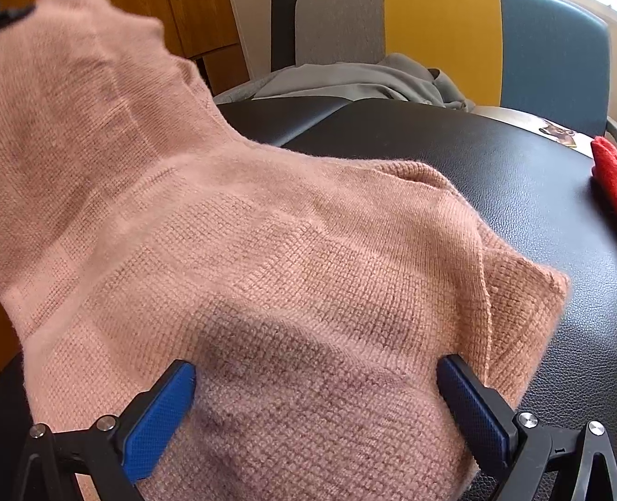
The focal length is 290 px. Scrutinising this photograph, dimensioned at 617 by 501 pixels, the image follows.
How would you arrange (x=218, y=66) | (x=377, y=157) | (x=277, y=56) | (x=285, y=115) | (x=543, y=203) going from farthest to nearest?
(x=218, y=66)
(x=277, y=56)
(x=285, y=115)
(x=377, y=157)
(x=543, y=203)

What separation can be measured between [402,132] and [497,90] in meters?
0.695

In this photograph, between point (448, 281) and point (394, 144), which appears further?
point (394, 144)

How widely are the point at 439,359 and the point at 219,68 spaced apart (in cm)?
166.9

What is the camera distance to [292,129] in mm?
361

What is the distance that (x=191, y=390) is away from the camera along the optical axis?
0.323ft

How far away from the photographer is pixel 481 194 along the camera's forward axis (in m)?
0.201

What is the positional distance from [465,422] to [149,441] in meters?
0.104

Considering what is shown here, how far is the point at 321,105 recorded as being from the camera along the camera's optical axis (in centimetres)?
42.4

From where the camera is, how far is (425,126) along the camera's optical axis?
0.311 metres

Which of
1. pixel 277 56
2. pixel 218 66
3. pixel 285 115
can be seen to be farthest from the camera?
pixel 218 66

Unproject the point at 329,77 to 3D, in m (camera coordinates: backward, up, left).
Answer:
(-0.722, 0.497, -0.057)

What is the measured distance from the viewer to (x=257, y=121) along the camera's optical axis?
418 mm

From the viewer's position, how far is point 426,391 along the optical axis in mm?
93

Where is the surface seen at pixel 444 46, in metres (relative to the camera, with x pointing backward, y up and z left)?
(-0.663, 0.654, -0.414)

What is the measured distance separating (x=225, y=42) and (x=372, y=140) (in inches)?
60.28

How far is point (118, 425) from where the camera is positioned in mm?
58

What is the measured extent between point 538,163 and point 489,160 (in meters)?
0.067

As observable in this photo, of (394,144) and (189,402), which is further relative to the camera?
(394,144)

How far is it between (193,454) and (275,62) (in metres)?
1.295

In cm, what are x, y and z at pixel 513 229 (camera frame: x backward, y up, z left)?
(-16.8, 1.9, -14.5)

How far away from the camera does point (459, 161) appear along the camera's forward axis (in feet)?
0.794

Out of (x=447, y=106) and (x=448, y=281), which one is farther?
(x=447, y=106)
